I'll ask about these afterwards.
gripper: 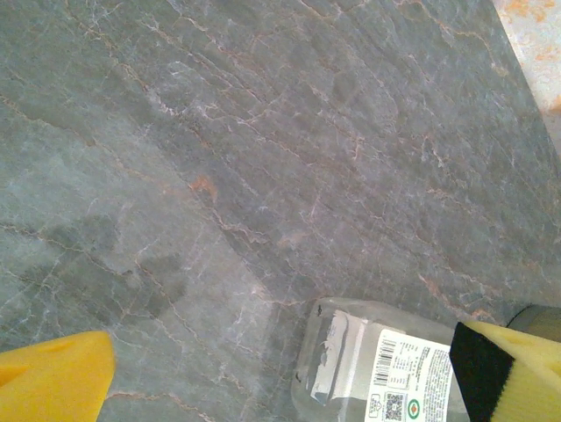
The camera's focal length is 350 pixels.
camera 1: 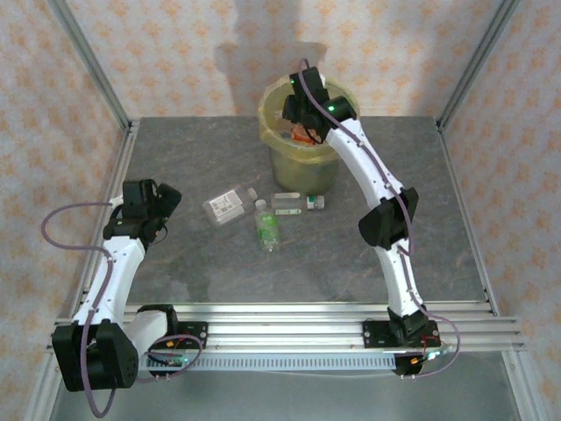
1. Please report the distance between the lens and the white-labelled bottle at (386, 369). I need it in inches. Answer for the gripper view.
roughly 8.9 in
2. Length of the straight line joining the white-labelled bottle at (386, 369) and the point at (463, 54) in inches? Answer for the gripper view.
roughly 13.6 in
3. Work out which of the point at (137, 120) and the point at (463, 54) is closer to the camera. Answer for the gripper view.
the point at (137, 120)
